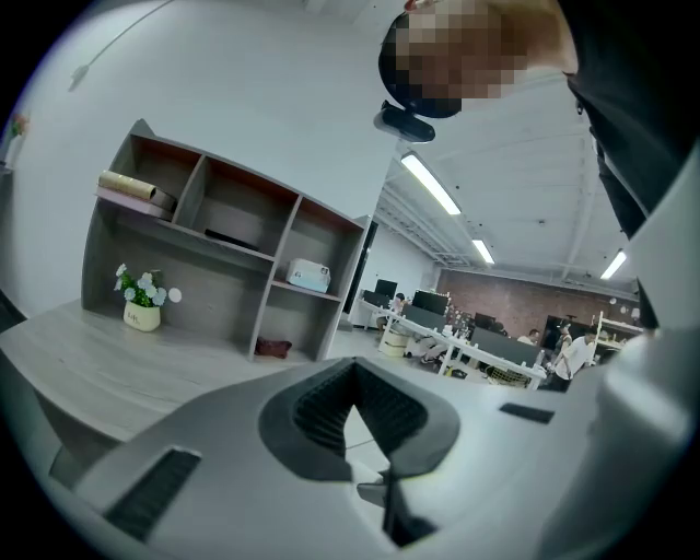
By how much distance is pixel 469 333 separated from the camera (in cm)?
209.3

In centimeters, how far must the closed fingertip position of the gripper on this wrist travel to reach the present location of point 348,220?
50.5

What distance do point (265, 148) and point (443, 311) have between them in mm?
2542

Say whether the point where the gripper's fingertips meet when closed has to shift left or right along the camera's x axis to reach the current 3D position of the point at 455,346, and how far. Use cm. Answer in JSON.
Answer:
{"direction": "right", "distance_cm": 130.1}

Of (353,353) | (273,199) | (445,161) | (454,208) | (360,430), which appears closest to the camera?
(360,430)

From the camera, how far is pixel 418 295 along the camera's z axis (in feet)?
8.569

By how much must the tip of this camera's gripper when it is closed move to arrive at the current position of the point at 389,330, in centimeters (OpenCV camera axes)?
(66.9, 82.7, 267.1)

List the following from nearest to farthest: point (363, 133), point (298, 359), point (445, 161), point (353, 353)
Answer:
point (298, 359) < point (363, 133) < point (445, 161) < point (353, 353)

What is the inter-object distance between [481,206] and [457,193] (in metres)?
0.480

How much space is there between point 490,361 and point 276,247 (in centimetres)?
220.3

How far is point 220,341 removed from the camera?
0.458 metres

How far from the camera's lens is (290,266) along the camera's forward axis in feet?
1.747

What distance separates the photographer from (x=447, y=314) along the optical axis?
7.181 ft

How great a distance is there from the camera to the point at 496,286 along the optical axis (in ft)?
12.432

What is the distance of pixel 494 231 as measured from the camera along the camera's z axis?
2.546 metres

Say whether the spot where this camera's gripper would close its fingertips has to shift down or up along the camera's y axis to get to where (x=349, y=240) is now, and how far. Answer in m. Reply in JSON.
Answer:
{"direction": "up", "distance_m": 0.213}

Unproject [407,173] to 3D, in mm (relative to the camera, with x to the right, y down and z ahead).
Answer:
(824, -1584, 2105)

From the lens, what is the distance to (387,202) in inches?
123.34

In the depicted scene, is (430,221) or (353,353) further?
(430,221)

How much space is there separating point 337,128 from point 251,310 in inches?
32.01

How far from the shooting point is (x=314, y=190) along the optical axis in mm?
570

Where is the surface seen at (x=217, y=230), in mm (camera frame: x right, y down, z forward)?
(-428, -162, 429)

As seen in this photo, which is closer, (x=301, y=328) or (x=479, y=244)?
(x=301, y=328)

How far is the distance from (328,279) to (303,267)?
0.097 meters

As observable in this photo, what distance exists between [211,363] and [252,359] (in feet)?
0.406

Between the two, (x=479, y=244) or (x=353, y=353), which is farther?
(x=479, y=244)

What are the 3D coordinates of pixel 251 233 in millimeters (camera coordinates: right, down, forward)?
(-333, -158, 488)
